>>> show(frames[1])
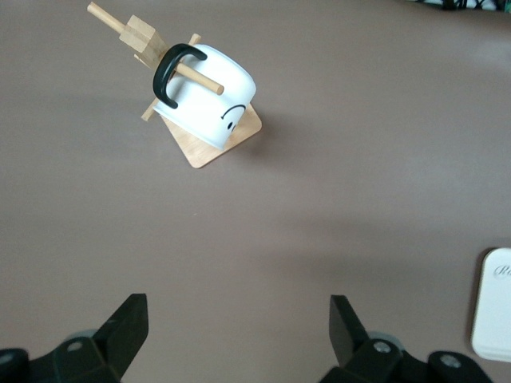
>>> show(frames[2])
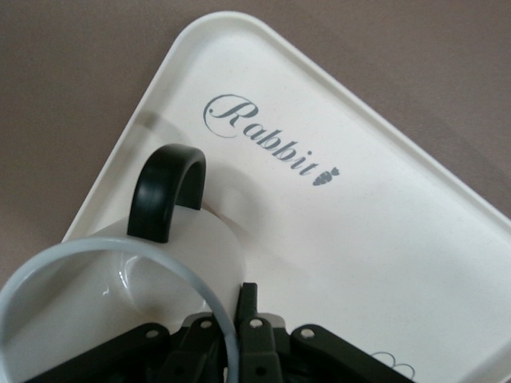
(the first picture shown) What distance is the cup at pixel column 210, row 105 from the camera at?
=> 322 mm
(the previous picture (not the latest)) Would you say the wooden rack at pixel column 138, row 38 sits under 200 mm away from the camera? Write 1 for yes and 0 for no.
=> 0
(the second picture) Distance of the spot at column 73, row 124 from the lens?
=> 184 mm
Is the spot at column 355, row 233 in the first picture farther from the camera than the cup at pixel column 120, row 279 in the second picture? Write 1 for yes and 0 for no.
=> 1
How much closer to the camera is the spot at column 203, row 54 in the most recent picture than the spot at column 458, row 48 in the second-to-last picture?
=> 423 mm
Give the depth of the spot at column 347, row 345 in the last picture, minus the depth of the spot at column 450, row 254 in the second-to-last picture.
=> -501 mm
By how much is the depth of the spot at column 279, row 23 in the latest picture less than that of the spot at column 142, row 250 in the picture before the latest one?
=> 460 mm
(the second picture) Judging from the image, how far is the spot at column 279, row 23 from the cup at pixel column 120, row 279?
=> 166 mm
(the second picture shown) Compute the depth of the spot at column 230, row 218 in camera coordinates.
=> 194 mm
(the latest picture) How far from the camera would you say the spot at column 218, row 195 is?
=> 189 mm
